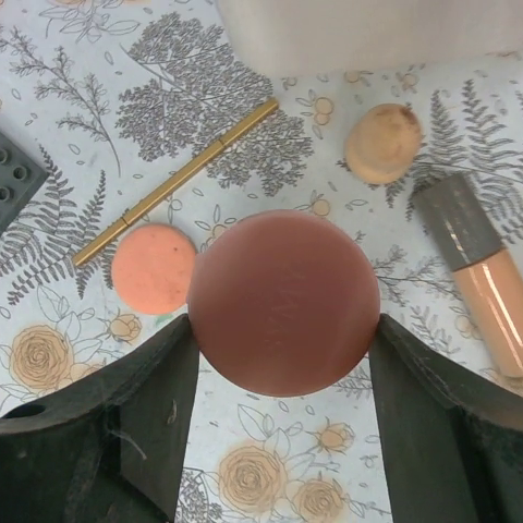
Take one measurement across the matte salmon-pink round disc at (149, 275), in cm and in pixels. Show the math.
Actual size: about 5.2 cm
Opposite edges: (142, 312), (161, 224)
Size in the image = sqrt((161 - 142)^2 + (312 - 224)^2) = 90 px
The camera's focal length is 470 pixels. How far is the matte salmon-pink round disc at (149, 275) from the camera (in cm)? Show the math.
Distance = focal length * actual size / size in the image = 470 * 5.2 / 90 = 27.2 cm
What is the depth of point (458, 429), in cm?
7.0
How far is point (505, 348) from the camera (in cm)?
24.5
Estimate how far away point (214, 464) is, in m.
0.278
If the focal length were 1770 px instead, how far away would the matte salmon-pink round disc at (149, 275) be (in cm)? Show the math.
Distance = focal length * actual size / size in the image = 1770 * 5.2 / 90 = 102.3 cm
